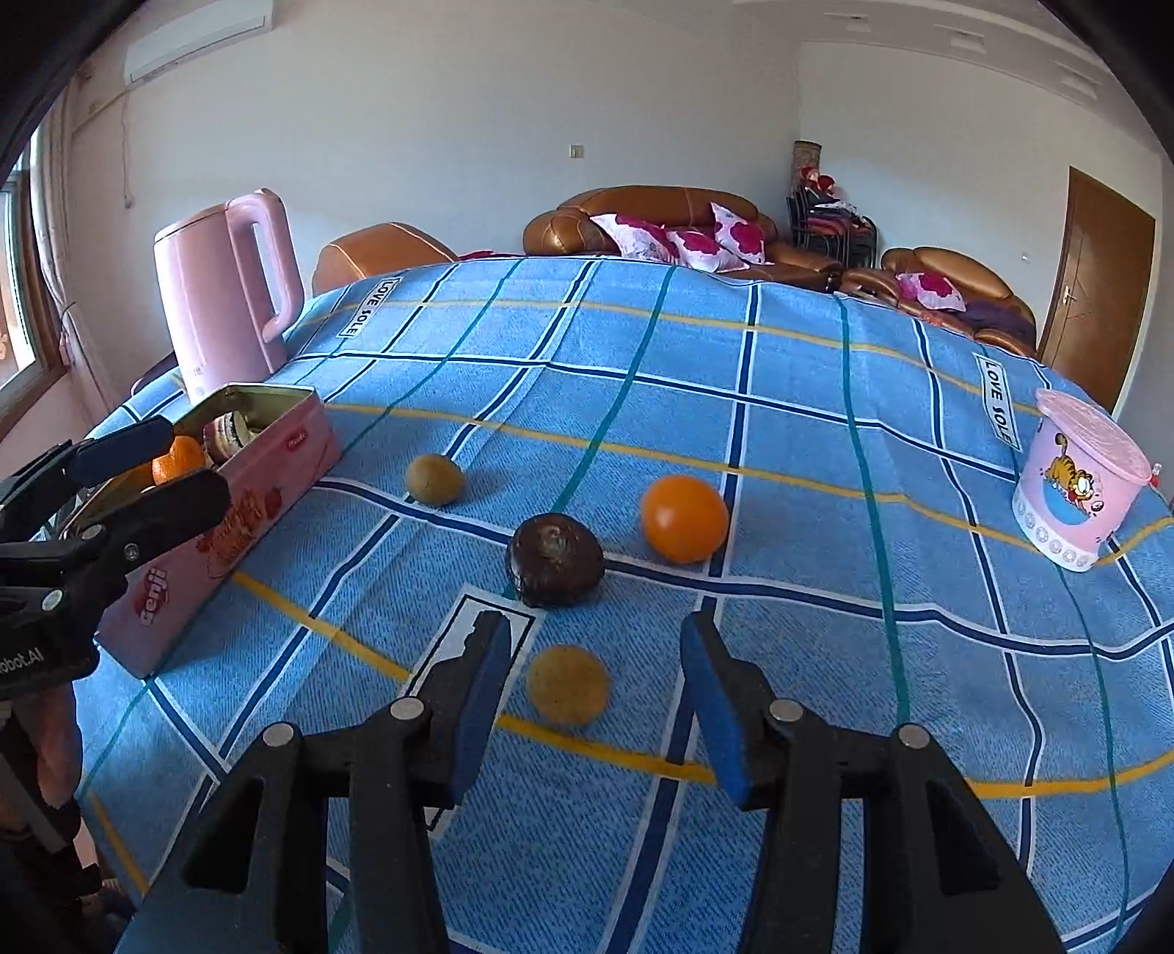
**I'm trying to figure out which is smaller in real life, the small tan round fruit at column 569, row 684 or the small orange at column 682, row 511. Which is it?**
small tan round fruit

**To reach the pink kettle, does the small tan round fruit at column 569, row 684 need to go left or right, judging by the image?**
left

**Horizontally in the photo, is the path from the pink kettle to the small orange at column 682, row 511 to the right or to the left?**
right

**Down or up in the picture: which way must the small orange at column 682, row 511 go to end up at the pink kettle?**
up

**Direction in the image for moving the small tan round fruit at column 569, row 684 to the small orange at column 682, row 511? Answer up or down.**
up

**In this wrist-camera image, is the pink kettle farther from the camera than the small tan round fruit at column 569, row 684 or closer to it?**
farther

